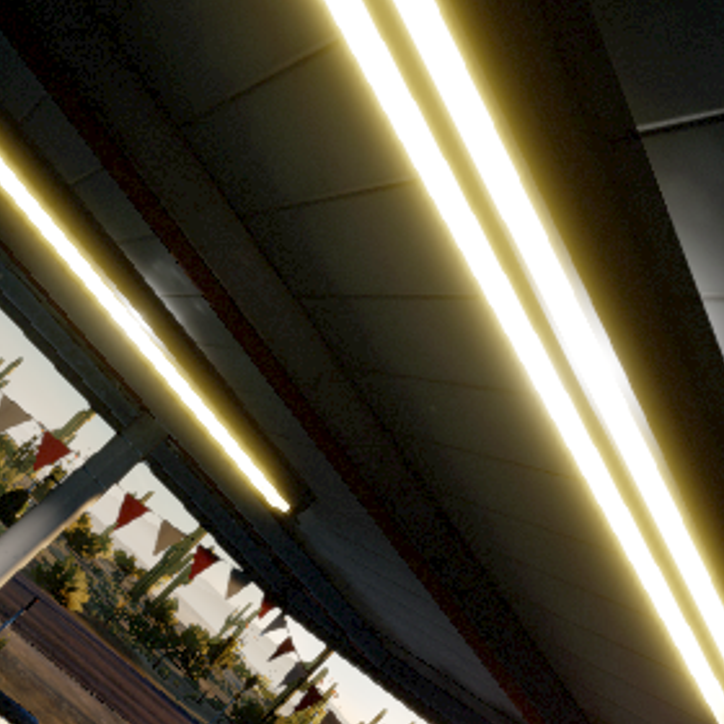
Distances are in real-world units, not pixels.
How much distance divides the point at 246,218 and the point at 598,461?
1636mm

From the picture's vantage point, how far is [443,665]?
6.17m

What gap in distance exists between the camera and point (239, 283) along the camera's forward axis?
10.1 ft

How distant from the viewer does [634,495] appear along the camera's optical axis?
6.53 feet

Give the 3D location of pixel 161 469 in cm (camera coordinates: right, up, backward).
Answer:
(-216, -119, -903)

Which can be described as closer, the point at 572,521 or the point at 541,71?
the point at 541,71

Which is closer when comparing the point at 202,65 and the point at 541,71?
the point at 541,71

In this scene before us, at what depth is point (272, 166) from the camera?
2617 mm

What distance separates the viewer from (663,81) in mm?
1381

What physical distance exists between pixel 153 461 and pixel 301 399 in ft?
20.1

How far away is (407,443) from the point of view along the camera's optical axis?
3343 millimetres

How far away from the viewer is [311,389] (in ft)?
10.6

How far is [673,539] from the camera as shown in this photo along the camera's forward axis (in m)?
1.80

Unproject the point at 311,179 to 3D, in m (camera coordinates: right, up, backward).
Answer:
(-0.13, 0.48, -2.48)

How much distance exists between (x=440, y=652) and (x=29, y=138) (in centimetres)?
414

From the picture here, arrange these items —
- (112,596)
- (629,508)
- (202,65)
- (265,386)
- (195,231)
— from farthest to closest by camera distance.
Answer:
(112,596)
(265,386)
(195,231)
(202,65)
(629,508)

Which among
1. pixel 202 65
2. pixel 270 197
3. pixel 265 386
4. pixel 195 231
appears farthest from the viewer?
pixel 265 386

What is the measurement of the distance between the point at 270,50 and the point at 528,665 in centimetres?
298

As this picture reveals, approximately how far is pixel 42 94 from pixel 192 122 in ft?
4.26

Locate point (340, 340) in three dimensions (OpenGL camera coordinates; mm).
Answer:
(-76, 62, -3139)

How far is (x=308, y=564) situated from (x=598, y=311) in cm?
605

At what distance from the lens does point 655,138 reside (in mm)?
1457

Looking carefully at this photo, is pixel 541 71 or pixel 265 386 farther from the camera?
pixel 265 386
